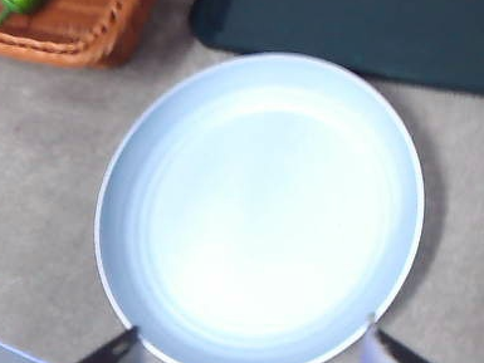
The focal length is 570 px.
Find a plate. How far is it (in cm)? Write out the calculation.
Pixel: (259, 214)
Edge pixels: (149, 107), (365, 322)
Size in pixels = sqrt((365 - 149)^2 + (322 - 107)^2) = 305 px
Physical size ≈ 19.3 cm
Distance from the camera = focal length * physical size / size in pixels = 570 * 19.3 / 305 = 36.1 cm
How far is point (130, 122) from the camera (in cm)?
40.3
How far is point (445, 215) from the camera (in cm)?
32.0
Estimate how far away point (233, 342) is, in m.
0.336
